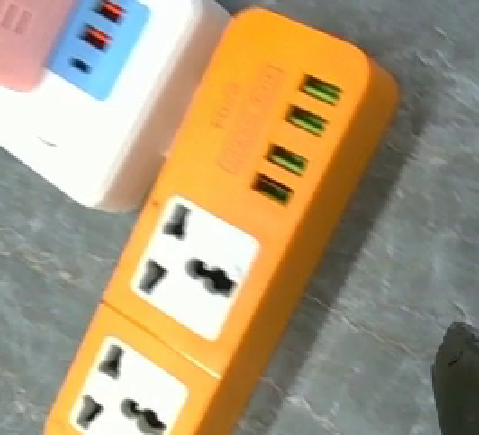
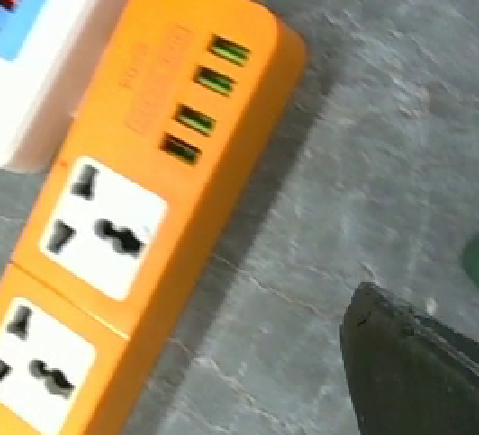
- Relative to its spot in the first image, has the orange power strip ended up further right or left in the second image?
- Left
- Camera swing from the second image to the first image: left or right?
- Left
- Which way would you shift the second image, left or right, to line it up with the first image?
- Right
